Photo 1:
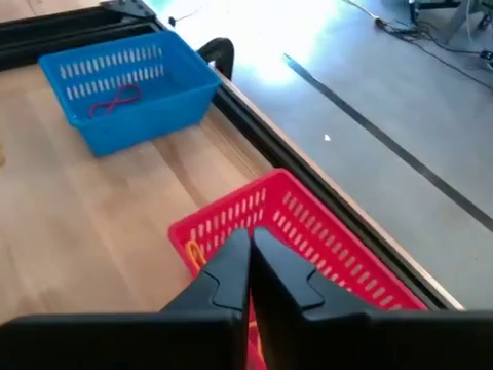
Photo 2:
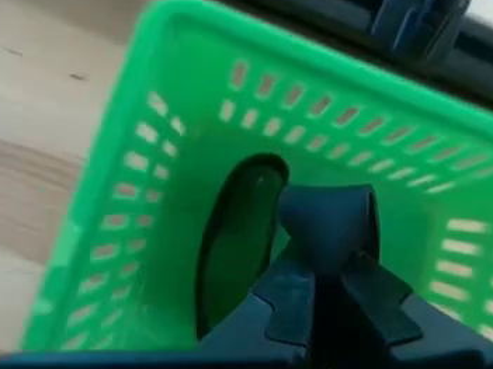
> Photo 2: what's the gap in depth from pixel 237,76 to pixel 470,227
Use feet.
0.1 feet more distance.
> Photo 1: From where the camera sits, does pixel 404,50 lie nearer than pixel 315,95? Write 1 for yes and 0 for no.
0
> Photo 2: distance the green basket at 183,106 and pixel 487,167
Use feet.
~0.3 feet
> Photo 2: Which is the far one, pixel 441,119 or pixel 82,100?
Pixel 82,100 is deeper.
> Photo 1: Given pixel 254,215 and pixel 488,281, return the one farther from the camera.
Pixel 488,281 is further.
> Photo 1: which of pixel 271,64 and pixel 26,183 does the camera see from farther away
My answer is pixel 271,64.
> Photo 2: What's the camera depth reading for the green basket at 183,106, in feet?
About 0.4 feet.
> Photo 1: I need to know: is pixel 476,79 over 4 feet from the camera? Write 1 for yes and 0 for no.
1
